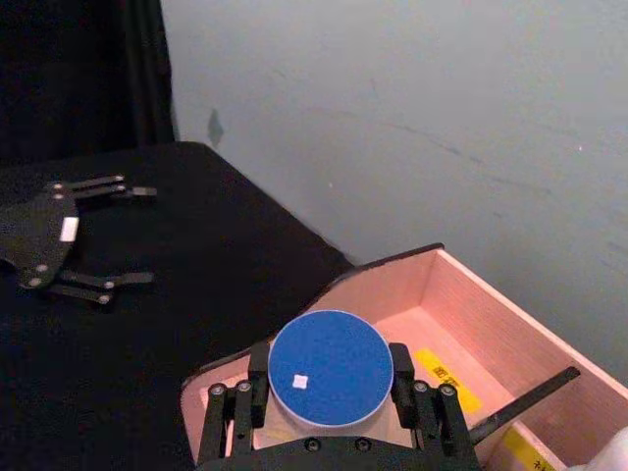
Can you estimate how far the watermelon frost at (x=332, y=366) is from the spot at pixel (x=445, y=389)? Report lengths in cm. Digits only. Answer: 4.1
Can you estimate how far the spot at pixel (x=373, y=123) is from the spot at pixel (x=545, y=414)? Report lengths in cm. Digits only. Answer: 28.4
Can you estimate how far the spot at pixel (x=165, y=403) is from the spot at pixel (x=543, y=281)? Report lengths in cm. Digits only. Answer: 31.0
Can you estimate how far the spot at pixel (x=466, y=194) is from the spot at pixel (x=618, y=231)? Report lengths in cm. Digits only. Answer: 10.8
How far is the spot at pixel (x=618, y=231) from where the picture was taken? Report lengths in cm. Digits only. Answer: 24.0
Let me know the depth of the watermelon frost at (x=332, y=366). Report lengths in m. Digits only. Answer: 0.142
